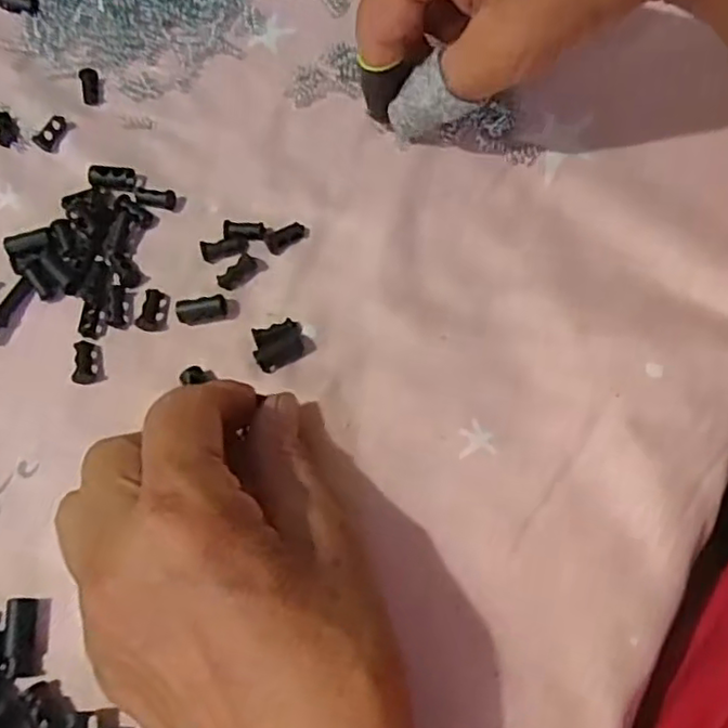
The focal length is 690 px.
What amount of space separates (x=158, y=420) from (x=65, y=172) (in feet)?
0.537

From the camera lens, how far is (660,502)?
0.230 metres

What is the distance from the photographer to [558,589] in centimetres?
22.4

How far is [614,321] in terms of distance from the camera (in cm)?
25.5

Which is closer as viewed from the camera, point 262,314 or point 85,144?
point 262,314

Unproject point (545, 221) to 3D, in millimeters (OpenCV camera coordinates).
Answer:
(73, -57, 277)

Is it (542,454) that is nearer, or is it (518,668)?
(518,668)

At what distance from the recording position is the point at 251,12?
33.3 centimetres

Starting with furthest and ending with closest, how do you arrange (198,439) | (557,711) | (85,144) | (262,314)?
(85,144)
(262,314)
(557,711)
(198,439)

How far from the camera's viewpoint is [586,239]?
10.71 inches

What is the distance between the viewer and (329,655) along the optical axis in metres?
0.165

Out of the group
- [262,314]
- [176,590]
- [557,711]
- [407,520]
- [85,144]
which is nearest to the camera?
[176,590]

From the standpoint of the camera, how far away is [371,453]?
24.5 centimetres

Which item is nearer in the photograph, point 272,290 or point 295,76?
point 272,290

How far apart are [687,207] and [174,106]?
22.6 cm

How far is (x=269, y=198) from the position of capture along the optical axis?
0.291 m

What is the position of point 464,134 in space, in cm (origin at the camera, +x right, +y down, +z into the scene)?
(4.3, -9.8, 29.4)

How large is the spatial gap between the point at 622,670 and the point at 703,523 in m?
0.055

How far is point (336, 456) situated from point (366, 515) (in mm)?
23

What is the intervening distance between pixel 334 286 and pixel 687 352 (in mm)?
133

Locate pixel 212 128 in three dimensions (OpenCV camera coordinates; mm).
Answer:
(-68, -106, 309)

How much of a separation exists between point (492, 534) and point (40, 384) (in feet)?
0.584

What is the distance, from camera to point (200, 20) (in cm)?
33.1
